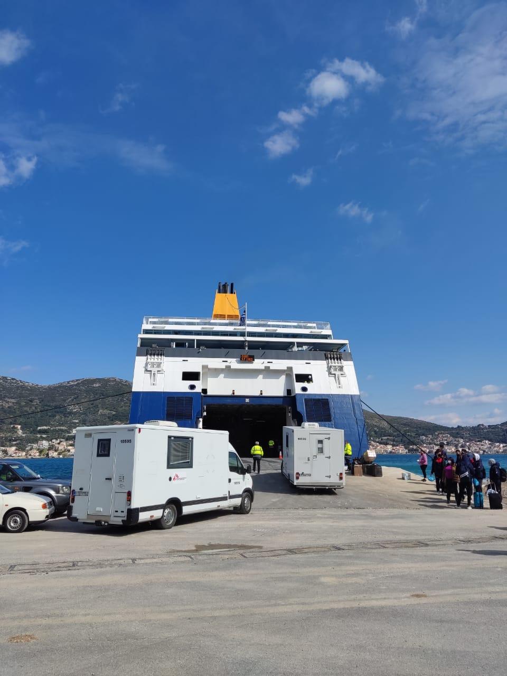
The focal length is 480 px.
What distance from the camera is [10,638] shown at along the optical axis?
15.2ft

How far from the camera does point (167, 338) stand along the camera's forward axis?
98.7 feet

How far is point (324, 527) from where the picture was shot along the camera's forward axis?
12031 mm

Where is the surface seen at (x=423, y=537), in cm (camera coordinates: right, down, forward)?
(379, 444, 1074)

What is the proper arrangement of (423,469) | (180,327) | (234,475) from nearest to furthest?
(234,475) → (423,469) → (180,327)

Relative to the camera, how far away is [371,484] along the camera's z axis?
2097 centimetres

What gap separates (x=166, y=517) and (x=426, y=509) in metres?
9.06

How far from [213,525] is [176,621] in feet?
24.5

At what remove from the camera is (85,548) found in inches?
369

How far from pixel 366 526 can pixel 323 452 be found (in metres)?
5.70

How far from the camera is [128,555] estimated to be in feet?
28.5

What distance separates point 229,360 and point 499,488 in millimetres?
14803

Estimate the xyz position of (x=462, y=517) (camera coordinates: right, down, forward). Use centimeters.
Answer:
(620, 531, 1430)

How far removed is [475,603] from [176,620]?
11.8 ft

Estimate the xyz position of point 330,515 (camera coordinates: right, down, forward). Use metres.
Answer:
(2.27, 5.21, 14.17)

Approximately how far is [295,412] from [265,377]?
2662 mm

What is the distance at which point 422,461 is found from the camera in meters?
25.0

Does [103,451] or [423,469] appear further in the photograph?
[423,469]

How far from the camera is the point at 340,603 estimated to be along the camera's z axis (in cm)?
579

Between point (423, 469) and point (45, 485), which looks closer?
point (45, 485)

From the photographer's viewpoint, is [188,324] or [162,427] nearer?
[162,427]

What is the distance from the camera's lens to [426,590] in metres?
6.41

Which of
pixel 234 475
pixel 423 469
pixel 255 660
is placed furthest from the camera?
pixel 423 469
